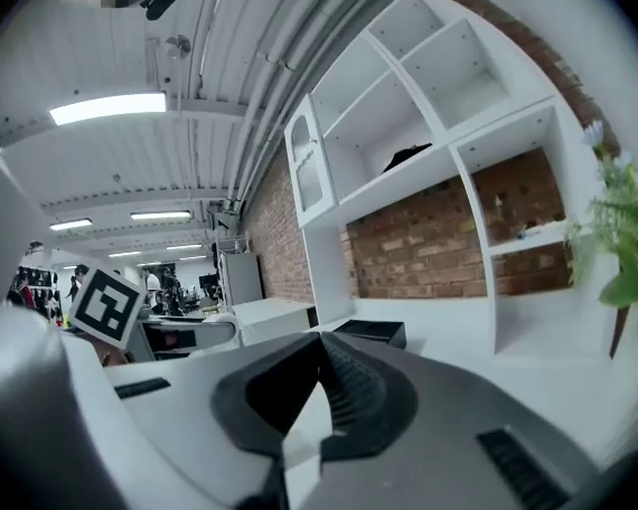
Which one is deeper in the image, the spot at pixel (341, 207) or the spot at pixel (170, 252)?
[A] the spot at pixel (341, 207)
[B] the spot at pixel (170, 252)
B
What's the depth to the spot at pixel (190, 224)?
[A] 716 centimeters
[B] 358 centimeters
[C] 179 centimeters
B
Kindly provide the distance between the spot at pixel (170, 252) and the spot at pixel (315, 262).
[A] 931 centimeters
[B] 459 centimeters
B
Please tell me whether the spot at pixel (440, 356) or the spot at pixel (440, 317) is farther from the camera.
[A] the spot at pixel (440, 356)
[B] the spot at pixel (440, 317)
B
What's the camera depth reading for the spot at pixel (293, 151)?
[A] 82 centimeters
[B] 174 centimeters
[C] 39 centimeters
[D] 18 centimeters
A
